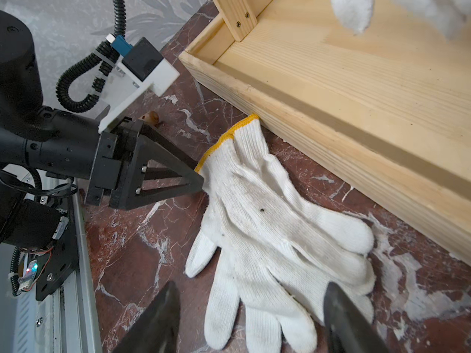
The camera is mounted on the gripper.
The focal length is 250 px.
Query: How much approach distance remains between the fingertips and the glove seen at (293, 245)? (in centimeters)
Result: About 8.5 cm.
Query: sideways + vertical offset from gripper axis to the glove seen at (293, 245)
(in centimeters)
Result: 3.4 cm to the right; 6.7 cm down.
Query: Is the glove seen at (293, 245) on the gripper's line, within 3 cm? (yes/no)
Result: no
